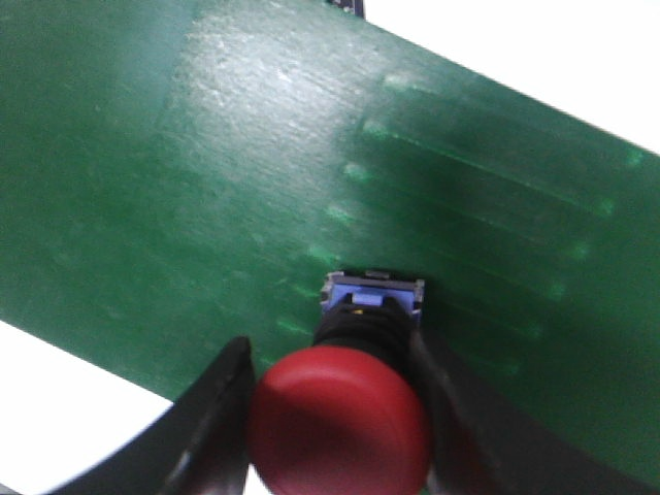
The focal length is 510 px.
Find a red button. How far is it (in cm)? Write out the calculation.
Position in the image: (337, 425)
Opposite edges: (249, 420), (427, 420)
Span in the image = 427 - 249 = 178 px
Actual span: about 3.2 cm
Distance = focal length * actual span / span in the image = 510 * 3.2 / 178 = 9.2 cm
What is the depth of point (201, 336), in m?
0.181
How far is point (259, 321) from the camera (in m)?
0.177
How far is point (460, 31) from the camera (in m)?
0.218
